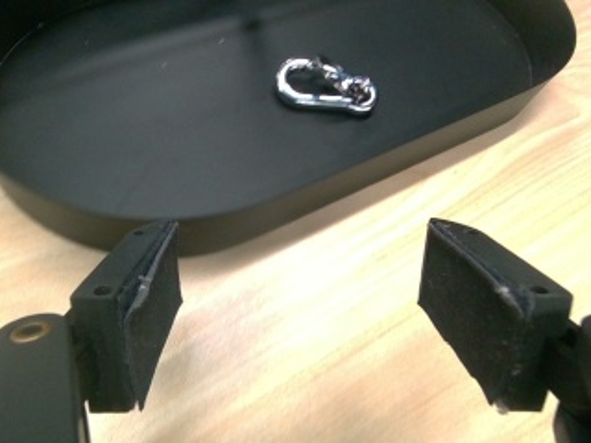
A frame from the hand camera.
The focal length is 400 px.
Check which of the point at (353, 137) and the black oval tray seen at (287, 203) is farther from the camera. I'd go with the point at (353, 137).
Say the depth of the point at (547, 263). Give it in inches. Close to 6.9 in.
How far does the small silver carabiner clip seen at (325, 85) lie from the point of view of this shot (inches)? It's 7.7 in away.
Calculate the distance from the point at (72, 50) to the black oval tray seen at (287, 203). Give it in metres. Close to 0.128 m.
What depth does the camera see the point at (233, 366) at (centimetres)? 12.7 cm, roughly.
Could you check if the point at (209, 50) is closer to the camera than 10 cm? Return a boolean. False
